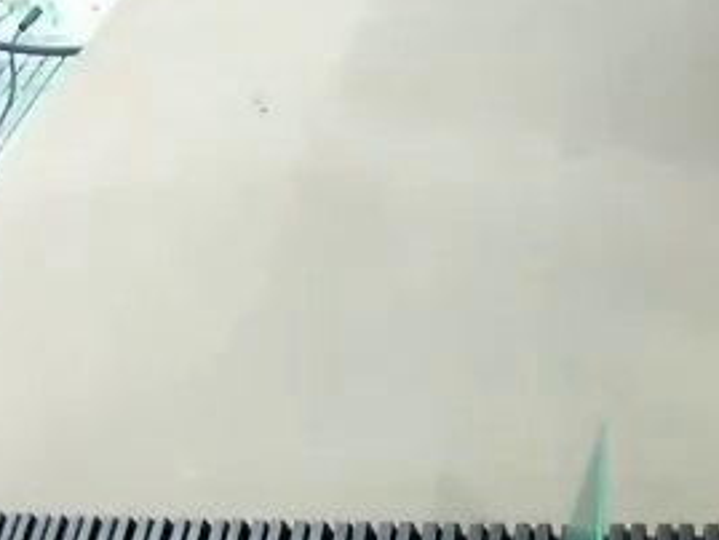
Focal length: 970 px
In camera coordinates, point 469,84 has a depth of 538 millimetres.
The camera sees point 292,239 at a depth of 477 millimetres.
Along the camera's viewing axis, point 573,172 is 462 millimetres out.
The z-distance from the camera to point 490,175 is 475 millimetres.
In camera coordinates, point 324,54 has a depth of 597 millimetres.
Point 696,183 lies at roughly 438 millimetres from the camera.
